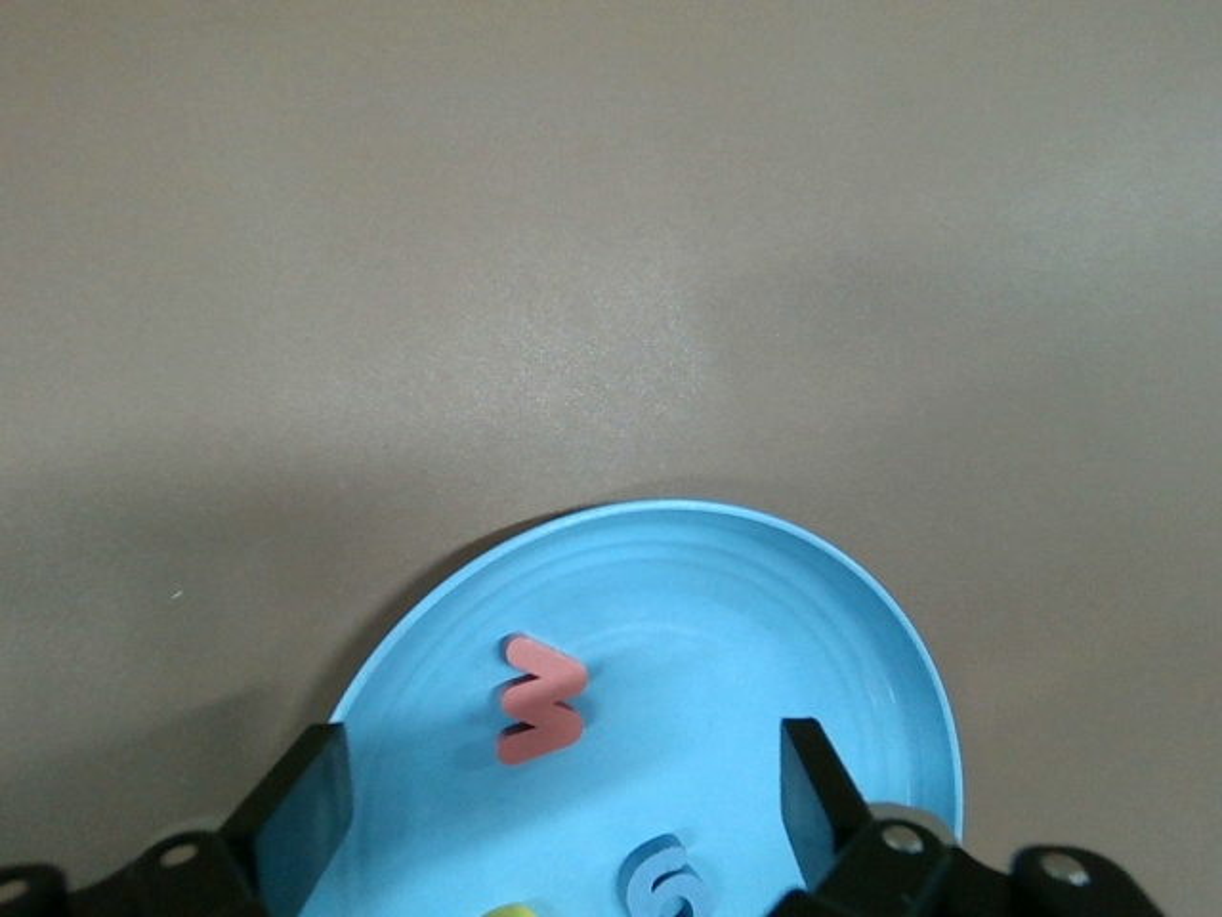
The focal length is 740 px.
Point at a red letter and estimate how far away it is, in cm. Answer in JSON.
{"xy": [539, 700], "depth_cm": 21.1}
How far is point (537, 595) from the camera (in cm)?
21.2
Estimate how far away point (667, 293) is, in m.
0.231
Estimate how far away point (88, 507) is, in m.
0.189
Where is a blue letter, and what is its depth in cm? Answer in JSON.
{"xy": [663, 881], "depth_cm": 22.0}
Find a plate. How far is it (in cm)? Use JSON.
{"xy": [764, 631], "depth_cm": 23.2}
